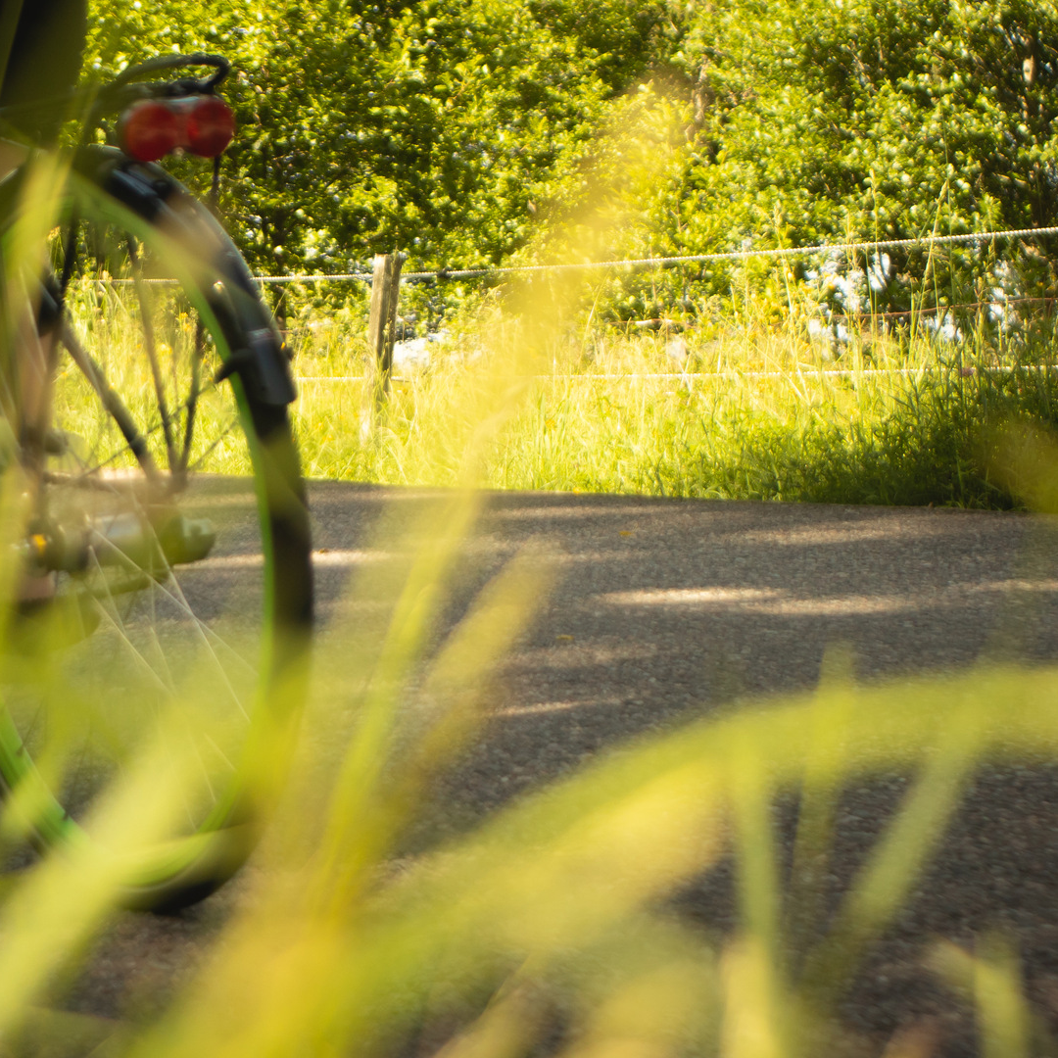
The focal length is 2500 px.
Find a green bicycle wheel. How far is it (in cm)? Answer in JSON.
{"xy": [120, 531], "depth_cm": 229.7}
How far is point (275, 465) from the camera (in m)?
2.098
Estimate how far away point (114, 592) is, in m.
2.317
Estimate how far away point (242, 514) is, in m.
2.152
